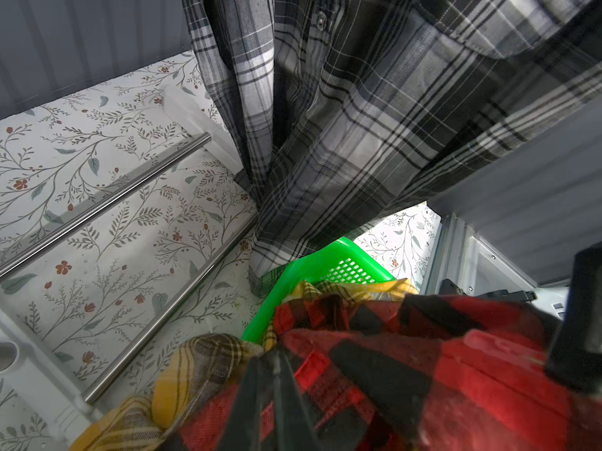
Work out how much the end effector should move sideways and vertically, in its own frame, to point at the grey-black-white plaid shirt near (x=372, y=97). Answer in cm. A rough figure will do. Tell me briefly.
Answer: It's 8cm right and 8cm up in the gripper's frame.
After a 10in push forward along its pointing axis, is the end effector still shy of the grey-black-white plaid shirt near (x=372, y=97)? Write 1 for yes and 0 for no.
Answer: 0
